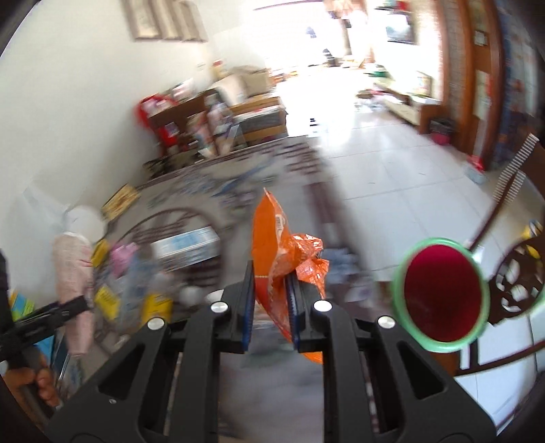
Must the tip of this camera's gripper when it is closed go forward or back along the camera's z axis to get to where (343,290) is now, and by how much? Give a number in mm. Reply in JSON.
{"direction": "forward", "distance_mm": 156}

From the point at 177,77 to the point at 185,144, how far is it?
3.457 feet

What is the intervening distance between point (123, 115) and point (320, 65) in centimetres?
468.3

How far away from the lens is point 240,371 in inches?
9.11

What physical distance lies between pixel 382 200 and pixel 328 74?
12.449ft

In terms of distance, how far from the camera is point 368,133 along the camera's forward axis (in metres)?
2.102

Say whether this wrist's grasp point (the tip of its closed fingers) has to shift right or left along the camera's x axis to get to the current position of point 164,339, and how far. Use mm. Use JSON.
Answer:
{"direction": "left", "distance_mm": 37}

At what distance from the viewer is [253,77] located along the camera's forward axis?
2.931 m

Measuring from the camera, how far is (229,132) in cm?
173.4

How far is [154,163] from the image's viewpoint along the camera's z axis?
36.44 inches

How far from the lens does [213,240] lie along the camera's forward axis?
14.87 inches

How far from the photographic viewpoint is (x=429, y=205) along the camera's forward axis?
120.1 centimetres

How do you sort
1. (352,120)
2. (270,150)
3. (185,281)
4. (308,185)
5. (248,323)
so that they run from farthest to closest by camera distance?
(352,120) > (270,150) > (308,185) > (185,281) > (248,323)

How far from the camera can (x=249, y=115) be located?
210.3 centimetres

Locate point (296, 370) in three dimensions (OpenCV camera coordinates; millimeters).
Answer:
(33, 206, 219)

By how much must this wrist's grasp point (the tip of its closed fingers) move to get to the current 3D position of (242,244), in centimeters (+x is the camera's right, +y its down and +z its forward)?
(-5.7, 2.2, 27.2)

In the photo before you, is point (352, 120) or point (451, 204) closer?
point (451, 204)

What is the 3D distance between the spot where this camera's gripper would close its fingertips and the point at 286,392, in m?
0.207

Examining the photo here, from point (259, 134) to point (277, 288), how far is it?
7.428 feet

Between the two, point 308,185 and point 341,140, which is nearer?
point 308,185

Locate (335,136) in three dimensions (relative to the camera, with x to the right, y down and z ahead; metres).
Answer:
(0.738, -0.887, 2.203)

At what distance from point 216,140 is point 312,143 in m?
0.599

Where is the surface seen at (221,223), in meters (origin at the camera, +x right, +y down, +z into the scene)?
(-0.110, 0.022, 0.458)

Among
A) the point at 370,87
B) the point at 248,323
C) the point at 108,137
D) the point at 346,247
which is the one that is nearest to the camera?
the point at 248,323

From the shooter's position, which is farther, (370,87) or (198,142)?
(370,87)

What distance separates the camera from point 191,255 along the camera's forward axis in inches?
14.10

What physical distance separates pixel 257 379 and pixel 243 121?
222.6 centimetres
